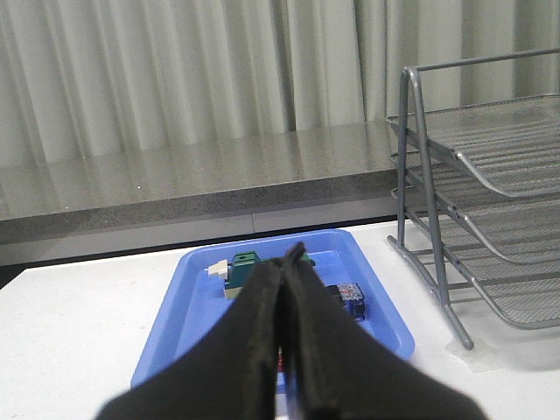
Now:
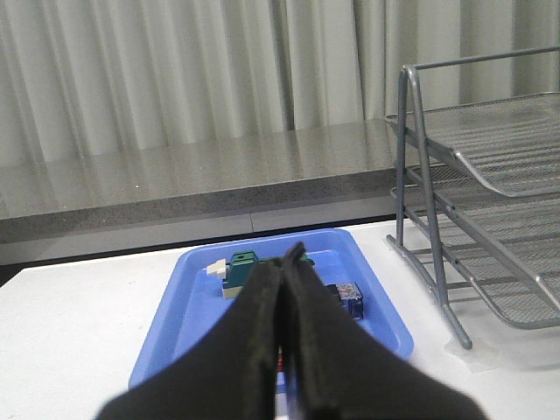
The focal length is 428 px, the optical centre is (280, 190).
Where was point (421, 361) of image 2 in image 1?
[422, 362]
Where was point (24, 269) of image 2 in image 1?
[26, 270]
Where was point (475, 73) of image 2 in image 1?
[476, 75]
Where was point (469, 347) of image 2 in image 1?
[470, 348]
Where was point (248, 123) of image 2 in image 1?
[249, 124]
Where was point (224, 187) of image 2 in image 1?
[226, 188]
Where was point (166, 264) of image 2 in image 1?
[168, 265]
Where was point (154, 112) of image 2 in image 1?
[156, 113]
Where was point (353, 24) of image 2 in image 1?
[354, 25]
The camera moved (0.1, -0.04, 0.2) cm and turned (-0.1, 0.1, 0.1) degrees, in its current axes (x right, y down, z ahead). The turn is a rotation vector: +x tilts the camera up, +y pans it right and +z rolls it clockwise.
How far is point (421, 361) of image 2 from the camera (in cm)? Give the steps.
Match in image 1: (422, 362)
Lens distortion: small
Without the rotation = (422, 362) rotated by (0.1, -0.1, -0.1) degrees = (421, 361)
Parallax in x = 421 - 421 = 0 px, too small to triangulate
Depth ~ 41.1 cm
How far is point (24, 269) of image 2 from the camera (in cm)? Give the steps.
Match in image 1: (26, 270)
Lens distortion: small
Without the rotation = (26, 270) rotated by (0.1, -0.1, -0.1) degrees = (25, 270)
Parallax in x = 25 - 24 = 1 px, too small to triangulate
Depth ~ 74.5 cm
